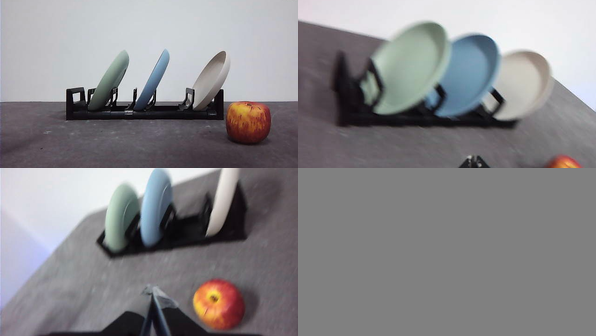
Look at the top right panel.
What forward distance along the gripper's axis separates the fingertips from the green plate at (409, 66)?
39.0 cm forward.
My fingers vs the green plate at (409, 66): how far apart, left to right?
Maybe 12.5 cm left.
